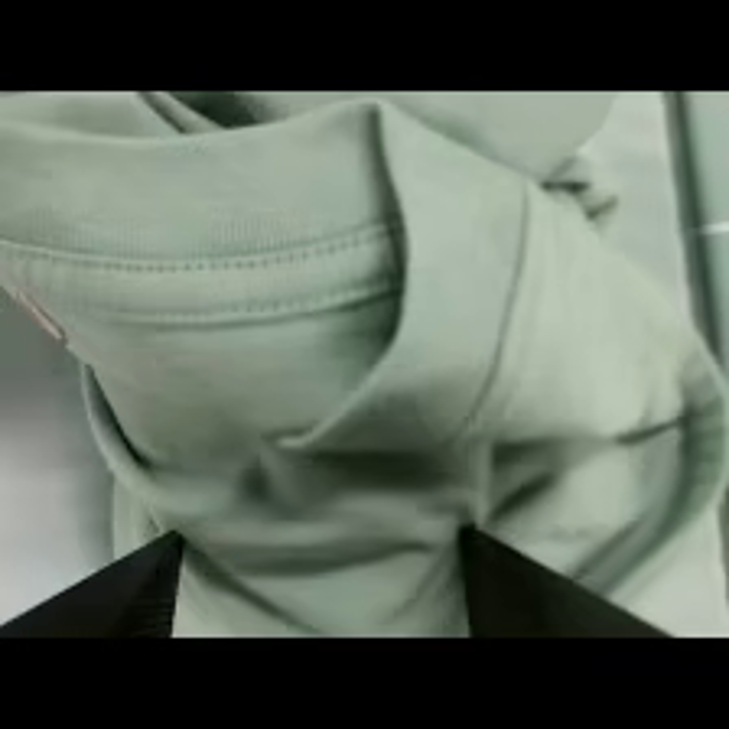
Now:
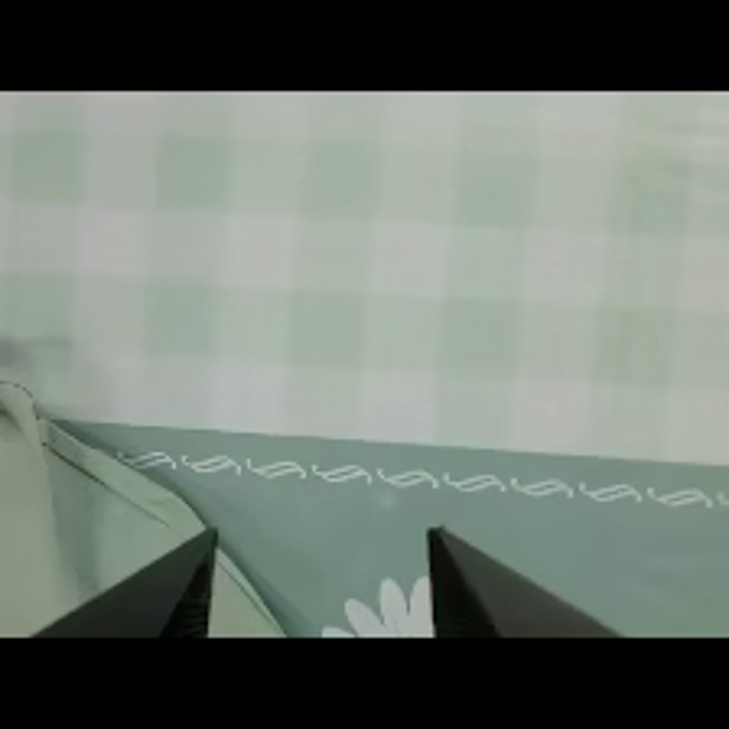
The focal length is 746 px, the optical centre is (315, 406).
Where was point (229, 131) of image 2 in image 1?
out of view
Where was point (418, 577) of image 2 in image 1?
out of view
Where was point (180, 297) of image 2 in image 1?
out of view
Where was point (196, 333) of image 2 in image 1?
out of view
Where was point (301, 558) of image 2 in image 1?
out of view
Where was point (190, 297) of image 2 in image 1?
out of view
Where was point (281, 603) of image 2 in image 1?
out of view
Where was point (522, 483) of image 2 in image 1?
out of view
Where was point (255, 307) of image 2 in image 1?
out of view
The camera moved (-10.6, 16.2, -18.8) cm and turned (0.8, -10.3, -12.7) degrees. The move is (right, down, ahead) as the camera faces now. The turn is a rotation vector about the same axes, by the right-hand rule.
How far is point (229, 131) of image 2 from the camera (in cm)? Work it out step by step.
Match in image 1: out of view, so can't triangulate
Estimated depth ~ 40.0 cm
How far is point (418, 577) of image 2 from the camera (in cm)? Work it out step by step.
Match in image 1: out of view, so can't triangulate
Estimated depth ~ 40.2 cm
